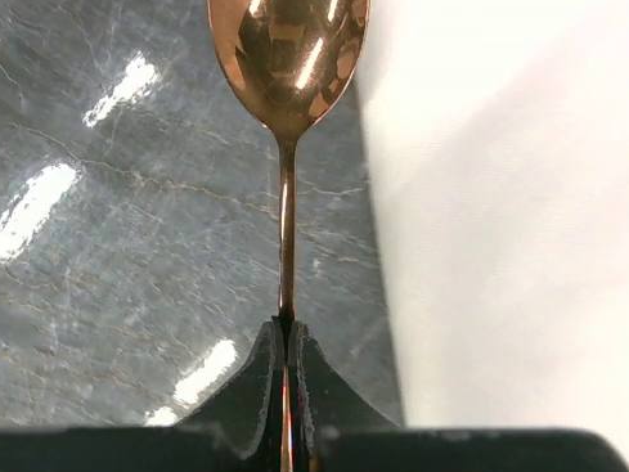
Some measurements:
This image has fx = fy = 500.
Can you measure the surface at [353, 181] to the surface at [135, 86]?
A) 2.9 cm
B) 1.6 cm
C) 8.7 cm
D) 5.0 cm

C)

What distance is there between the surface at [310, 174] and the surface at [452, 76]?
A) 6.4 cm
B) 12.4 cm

A)

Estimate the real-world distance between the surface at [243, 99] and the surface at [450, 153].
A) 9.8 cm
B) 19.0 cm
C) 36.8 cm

A)

